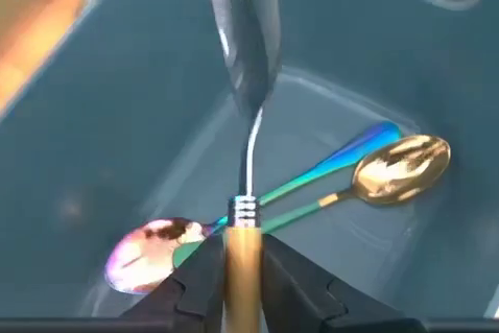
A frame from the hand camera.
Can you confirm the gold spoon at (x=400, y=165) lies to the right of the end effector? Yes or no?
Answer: yes
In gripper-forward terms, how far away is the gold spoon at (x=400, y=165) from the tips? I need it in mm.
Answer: 87
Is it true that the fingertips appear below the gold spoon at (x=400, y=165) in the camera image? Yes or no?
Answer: yes
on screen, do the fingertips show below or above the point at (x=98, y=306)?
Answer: above
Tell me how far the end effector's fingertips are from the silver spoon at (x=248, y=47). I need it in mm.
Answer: 61
